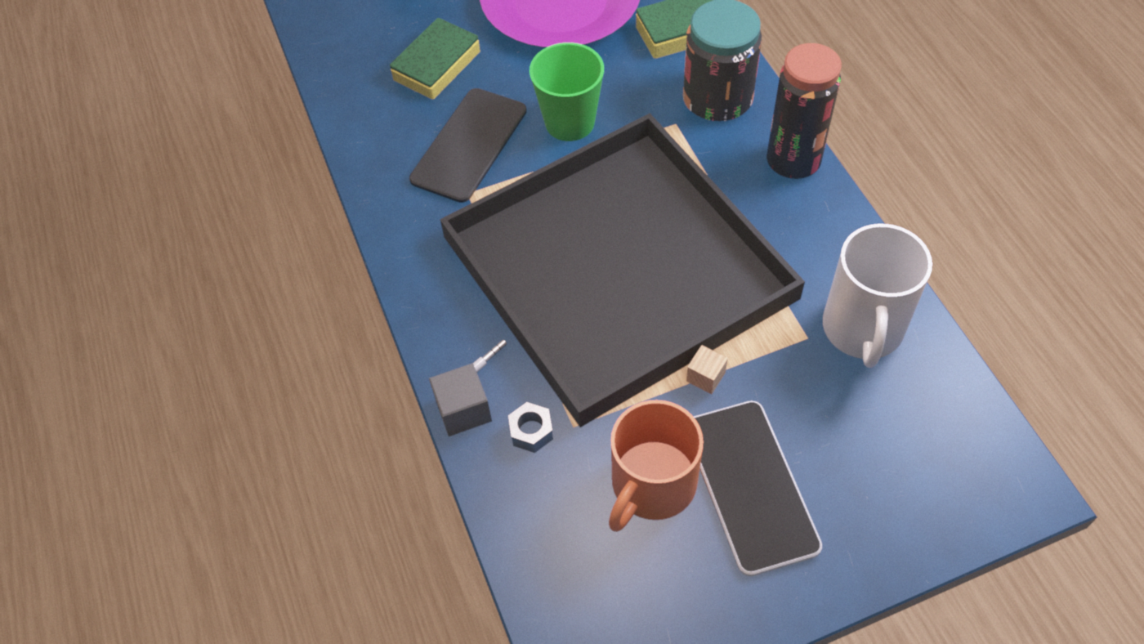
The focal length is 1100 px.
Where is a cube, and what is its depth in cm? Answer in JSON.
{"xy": [706, 369], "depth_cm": 104.5}
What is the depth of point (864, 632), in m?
1.722
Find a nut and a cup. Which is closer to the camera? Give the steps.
Nut: pixel (525, 417), depth ~ 104.4 cm
Cup: pixel (568, 78), depth ~ 124.0 cm
Comparison: 104.4 < 124.0
Closer: nut
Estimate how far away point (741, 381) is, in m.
1.069
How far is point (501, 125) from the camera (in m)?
1.249
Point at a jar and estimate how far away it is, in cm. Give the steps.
Pixel: (721, 60)
Opposite edges: (686, 58), (757, 62)
Span in the image = sqrt((757 - 686)**2 + (62 - 58)**2) = 71 px
True span ~ 7.7 cm
Distance = focal length * true span / span in the image = 1100 * 7.7 / 71 = 119.3 cm
